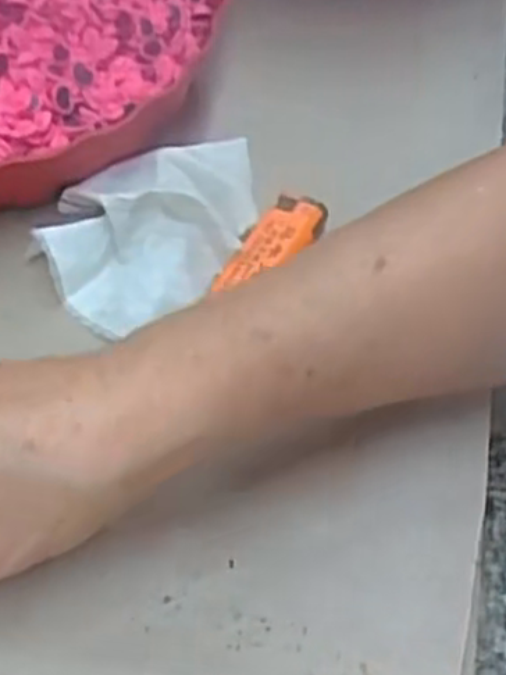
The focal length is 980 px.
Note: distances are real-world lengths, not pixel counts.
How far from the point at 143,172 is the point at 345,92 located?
138 mm

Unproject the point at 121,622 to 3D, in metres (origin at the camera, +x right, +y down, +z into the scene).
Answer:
(-0.044, 0.096, 0.321)

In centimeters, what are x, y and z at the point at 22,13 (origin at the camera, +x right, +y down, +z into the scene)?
(-10.2, -14.0, 45.1)

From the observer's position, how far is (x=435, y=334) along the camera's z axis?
32.7 centimetres

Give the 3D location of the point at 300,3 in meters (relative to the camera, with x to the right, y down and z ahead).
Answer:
(0.023, -0.173, 0.561)

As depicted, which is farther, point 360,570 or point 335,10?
point 335,10

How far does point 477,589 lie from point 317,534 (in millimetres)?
57

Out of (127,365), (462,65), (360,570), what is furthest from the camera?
(462,65)

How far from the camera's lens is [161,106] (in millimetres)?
446

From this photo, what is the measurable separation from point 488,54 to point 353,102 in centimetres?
6.8

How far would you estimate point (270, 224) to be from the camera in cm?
43.4

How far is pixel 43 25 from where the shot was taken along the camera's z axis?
17.86 inches

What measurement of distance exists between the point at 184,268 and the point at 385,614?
0.548ft

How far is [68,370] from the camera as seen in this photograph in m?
0.304

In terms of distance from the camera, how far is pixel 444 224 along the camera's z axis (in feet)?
1.073

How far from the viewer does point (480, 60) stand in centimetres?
52.6

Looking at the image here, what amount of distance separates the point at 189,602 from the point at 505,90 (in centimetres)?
31.8

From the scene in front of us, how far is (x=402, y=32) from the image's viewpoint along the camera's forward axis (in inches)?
21.16

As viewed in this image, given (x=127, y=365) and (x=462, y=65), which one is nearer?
(x=127, y=365)

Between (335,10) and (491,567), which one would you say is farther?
(335,10)

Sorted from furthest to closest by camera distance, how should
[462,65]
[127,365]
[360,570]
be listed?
[462,65] → [360,570] → [127,365]

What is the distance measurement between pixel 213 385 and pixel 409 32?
307 millimetres

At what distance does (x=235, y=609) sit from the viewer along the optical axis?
1.074 ft
